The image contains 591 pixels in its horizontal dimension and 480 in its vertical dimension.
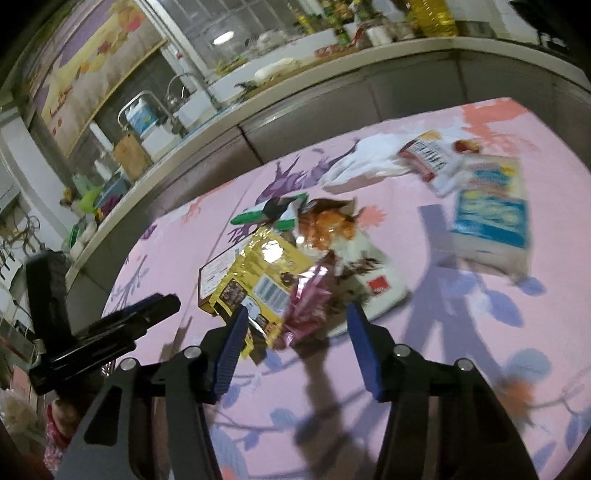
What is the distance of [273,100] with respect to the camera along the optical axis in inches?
19.60

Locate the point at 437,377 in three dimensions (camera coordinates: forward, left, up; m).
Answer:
(0.062, -0.052, -0.046)

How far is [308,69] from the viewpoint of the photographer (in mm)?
467

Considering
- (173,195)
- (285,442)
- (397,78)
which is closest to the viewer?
(285,442)

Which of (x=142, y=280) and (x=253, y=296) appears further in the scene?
(x=142, y=280)

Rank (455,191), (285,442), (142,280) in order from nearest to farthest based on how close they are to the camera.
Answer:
(285,442) < (455,191) < (142,280)

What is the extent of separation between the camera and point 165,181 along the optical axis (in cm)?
60.8

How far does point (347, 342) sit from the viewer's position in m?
0.152

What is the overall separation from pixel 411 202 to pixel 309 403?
7.72 inches

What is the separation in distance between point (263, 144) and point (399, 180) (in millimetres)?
474

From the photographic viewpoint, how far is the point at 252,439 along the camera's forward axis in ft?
0.437

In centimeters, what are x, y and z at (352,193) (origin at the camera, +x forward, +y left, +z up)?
(24.7, -6.3, 6.7)

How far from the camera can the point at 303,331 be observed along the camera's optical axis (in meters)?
0.145

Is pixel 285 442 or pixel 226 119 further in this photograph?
pixel 226 119

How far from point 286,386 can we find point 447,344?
0.392ft

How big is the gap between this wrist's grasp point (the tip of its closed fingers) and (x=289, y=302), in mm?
22

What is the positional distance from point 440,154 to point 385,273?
137 millimetres

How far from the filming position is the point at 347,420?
0.383ft

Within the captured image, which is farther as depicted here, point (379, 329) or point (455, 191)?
point (455, 191)

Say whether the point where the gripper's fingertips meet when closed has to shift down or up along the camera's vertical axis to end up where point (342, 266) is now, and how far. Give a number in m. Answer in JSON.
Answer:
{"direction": "up", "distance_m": 0.024}

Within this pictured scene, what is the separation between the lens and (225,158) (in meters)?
0.594

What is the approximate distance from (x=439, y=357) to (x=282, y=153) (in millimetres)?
625

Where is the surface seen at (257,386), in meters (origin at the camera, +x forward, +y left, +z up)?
(0.162, 0.033, -0.112)

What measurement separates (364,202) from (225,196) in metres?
0.308

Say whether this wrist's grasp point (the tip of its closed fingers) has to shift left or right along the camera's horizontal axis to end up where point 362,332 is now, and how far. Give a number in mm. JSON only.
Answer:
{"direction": "right", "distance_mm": 29}

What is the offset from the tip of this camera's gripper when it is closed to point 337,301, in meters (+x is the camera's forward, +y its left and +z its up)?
(0.042, -0.030, -0.002)

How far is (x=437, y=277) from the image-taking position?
14.4cm
